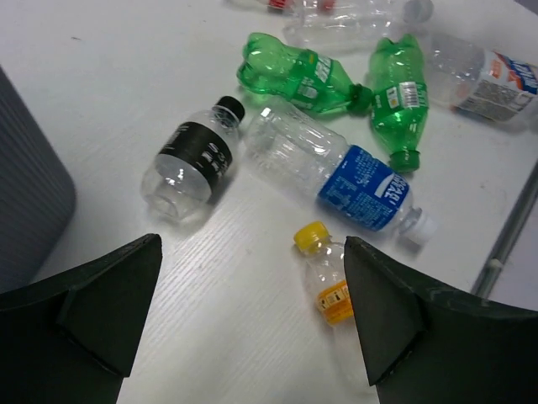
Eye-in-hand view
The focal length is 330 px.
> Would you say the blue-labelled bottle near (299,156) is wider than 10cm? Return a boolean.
false
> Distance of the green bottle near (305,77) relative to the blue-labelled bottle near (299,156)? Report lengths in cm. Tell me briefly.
8.4cm
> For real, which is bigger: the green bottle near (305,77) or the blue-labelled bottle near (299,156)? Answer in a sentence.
That would be the blue-labelled bottle.
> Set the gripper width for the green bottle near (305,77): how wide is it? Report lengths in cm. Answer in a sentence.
That'd be about 5.9cm.
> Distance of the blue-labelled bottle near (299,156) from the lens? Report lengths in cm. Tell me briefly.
Roughly 36.7cm.
